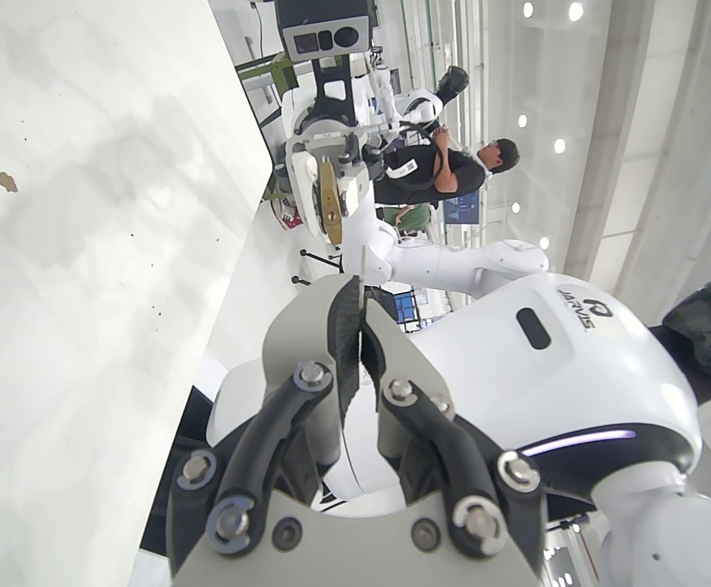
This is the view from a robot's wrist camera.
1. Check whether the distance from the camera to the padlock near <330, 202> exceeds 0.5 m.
no
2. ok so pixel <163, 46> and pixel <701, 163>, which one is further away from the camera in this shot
pixel <701, 163>
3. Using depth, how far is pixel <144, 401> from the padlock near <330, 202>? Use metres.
0.25 m
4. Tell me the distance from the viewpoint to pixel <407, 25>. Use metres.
4.64 m
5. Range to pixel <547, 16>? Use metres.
3.88 m
